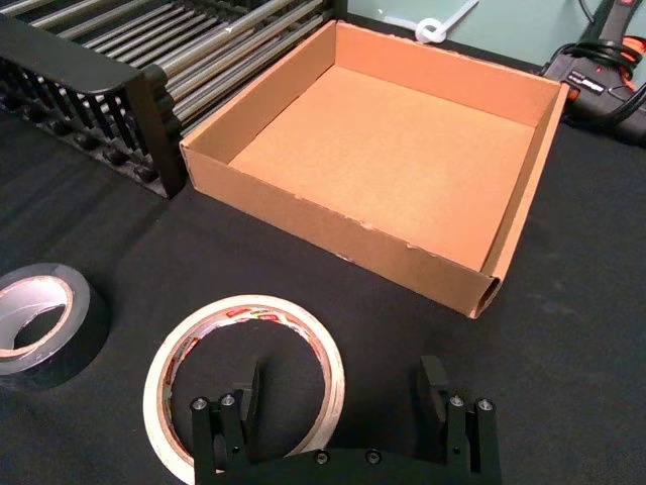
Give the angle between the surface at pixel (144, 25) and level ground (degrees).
2
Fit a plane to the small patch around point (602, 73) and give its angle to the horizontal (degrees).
42
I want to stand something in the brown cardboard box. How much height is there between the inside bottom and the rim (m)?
0.037
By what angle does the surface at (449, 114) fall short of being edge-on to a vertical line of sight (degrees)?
90
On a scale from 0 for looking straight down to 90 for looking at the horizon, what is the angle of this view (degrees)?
38
